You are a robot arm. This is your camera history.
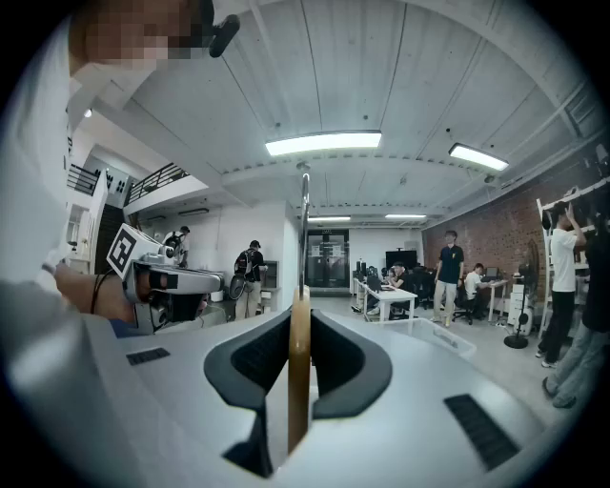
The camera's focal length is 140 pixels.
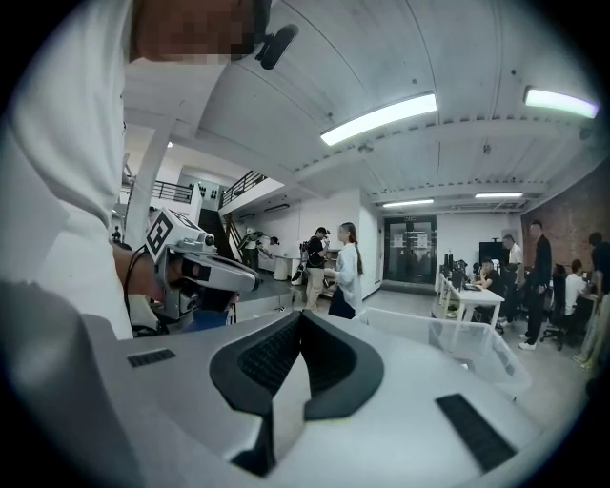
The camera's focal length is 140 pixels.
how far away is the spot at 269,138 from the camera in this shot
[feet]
Around 6.2 feet.

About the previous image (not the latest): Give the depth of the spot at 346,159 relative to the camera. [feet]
Around 6.6 feet.

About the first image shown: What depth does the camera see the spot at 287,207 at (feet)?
Around 11.8 feet.

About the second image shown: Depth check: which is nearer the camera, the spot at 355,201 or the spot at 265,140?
The spot at 265,140.

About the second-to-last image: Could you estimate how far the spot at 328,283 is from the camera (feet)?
Around 17.1 feet.

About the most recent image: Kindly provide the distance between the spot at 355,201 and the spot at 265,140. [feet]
Around 7.3 feet.

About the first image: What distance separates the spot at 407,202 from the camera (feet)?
Around 11.2 feet.

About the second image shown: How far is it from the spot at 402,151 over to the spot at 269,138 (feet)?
Around 7.3 feet.

